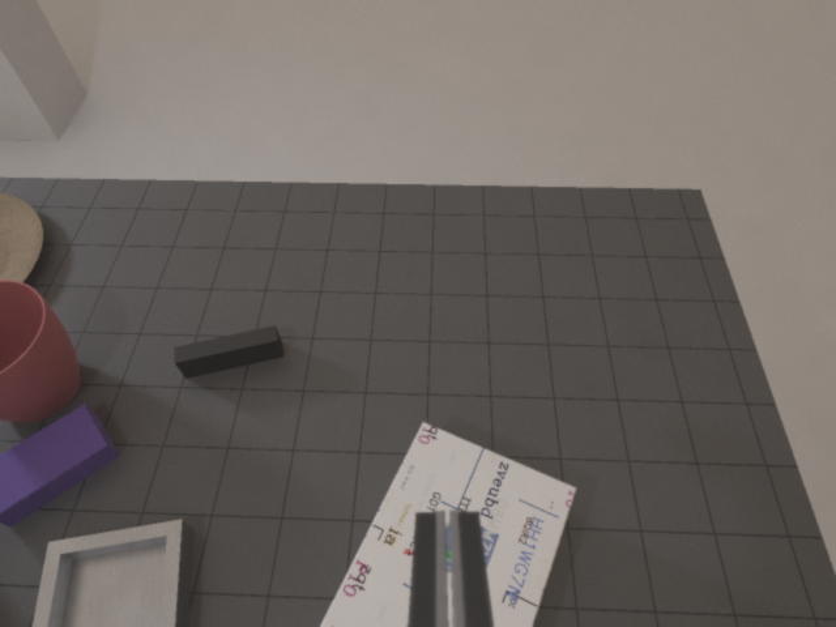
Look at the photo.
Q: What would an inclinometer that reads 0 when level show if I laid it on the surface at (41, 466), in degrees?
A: 0°
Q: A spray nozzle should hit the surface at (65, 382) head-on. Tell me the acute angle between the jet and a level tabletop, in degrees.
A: 15°
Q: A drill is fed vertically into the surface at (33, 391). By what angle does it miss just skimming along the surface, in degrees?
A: 8°
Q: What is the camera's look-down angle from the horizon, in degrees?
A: 55°
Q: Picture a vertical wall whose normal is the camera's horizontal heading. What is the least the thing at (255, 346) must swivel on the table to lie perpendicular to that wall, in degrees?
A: 76°
